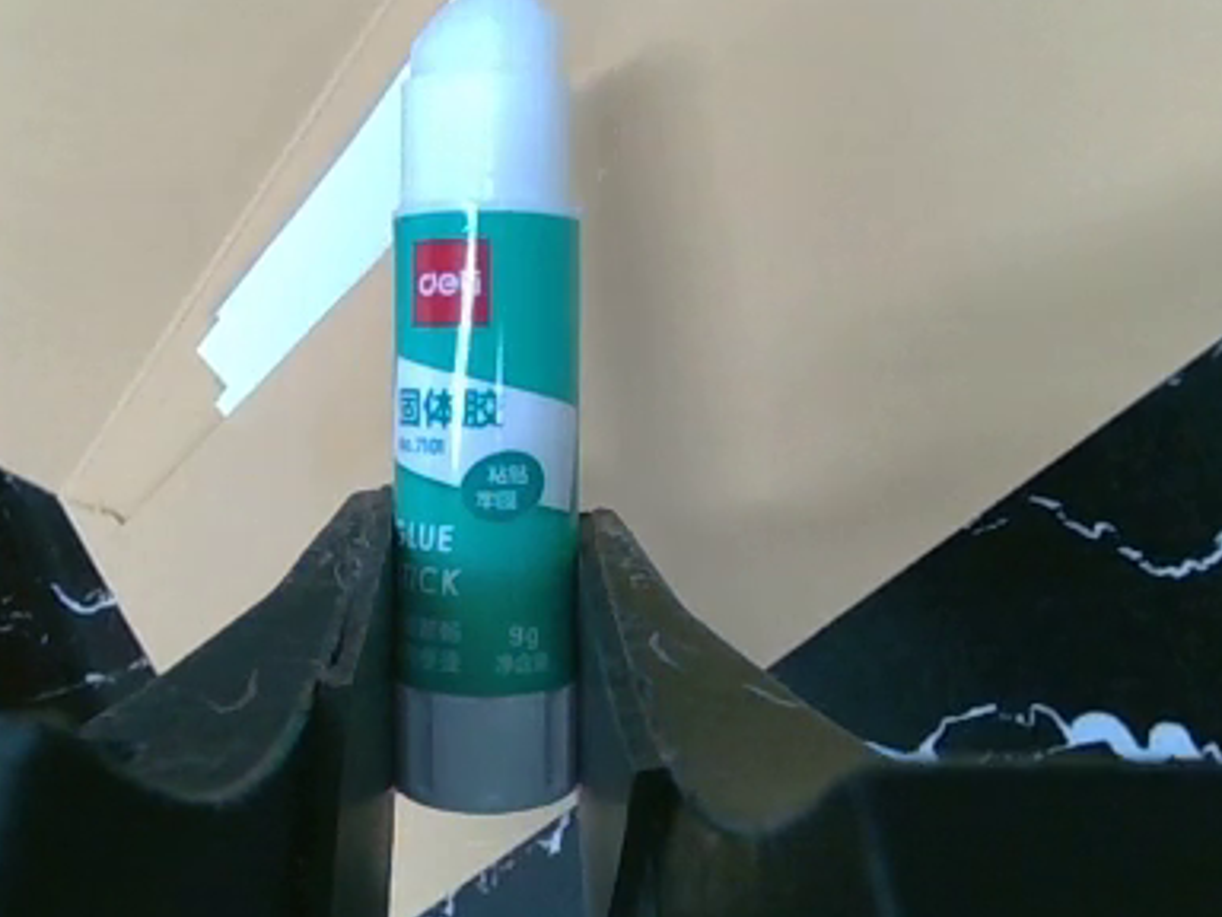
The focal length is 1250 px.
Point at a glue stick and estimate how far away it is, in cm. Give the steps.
Location: (488, 237)
Edges: (396, 399), (577, 399)
Span in the image = 577 - 396 = 181 px
Real span: about 1.8 cm
Distance = focal length * real span / span in the image = 1250 * 1.8 / 181 = 12.4 cm
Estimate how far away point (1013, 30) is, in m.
0.135
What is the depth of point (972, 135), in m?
0.139
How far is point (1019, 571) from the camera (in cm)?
14.5
